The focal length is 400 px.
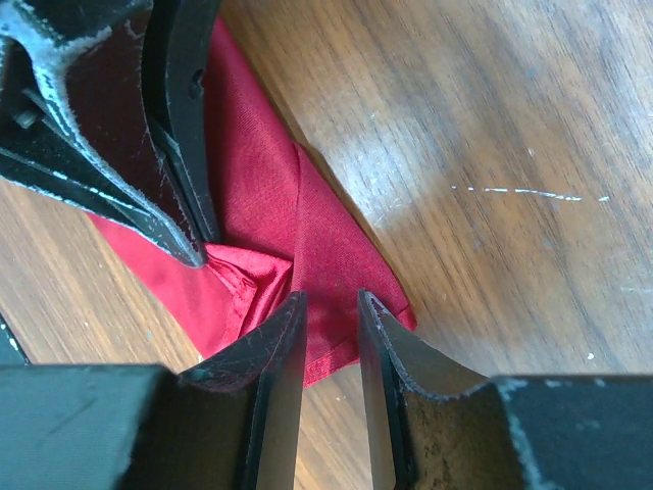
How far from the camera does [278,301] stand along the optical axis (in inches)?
6.41

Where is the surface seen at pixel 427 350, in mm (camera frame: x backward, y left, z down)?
(-89, -21, 22)

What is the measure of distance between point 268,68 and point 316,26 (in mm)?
23

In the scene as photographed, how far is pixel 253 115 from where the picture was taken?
0.148 m

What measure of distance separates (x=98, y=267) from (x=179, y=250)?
96mm

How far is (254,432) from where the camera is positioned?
2.35 inches

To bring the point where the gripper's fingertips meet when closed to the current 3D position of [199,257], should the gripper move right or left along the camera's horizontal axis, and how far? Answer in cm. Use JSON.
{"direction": "left", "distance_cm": 5.3}

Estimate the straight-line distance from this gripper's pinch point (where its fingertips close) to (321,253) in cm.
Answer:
1.8

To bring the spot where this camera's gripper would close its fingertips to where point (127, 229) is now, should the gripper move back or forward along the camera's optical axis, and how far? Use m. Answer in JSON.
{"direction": "forward", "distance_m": 0.038}

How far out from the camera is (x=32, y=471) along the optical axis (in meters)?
0.029

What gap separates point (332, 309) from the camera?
0.515ft

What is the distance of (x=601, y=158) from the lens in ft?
0.371

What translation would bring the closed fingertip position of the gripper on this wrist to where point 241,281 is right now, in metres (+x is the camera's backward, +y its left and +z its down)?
(-0.014, 0.037, -0.006)

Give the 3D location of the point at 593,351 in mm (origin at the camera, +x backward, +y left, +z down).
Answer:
(-130, -85, 33)

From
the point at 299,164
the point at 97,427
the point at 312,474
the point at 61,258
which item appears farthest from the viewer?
the point at 61,258

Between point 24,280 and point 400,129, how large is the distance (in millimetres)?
260

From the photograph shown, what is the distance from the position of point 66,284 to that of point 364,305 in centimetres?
20.3

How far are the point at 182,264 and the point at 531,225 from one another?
0.465ft

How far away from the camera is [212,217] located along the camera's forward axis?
0.154 meters

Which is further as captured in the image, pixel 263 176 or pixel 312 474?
pixel 312 474

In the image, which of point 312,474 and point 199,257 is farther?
point 312,474

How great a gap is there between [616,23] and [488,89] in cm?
3.3

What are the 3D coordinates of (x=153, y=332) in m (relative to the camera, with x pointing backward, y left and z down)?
(-0.219, 0.099, 0.044)

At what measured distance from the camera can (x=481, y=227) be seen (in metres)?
0.132

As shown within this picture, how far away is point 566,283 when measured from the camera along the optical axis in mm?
127

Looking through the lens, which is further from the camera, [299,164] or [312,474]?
[312,474]

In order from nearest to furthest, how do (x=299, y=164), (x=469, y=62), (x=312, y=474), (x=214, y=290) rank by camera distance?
(x=469, y=62), (x=299, y=164), (x=214, y=290), (x=312, y=474)
